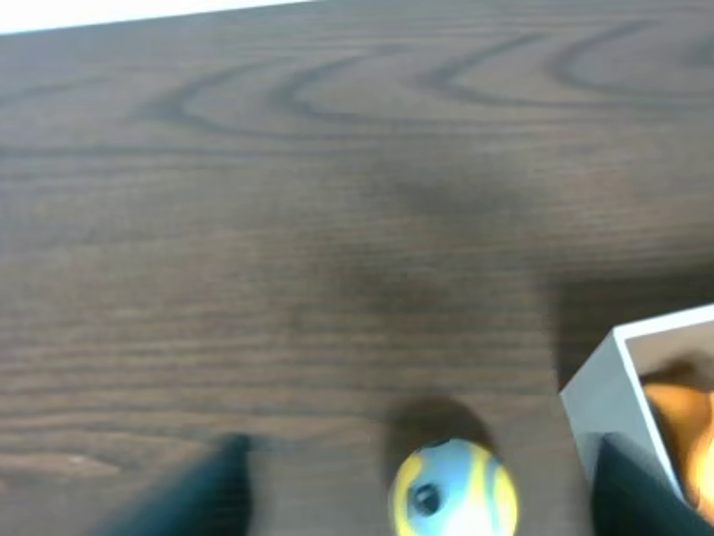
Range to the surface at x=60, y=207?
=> The surface at x=60, y=207 has a depth from the camera of 40.4 cm.
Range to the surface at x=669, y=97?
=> The surface at x=669, y=97 has a depth from the camera of 39.0 cm.
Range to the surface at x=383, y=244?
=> The surface at x=383, y=244 has a depth from the camera of 36.4 cm.
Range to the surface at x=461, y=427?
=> The surface at x=461, y=427 has a depth from the camera of 30.8 cm.
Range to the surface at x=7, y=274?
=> The surface at x=7, y=274 has a depth from the camera of 38.5 cm.
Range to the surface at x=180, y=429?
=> The surface at x=180, y=429 has a depth from the camera of 32.6 cm.
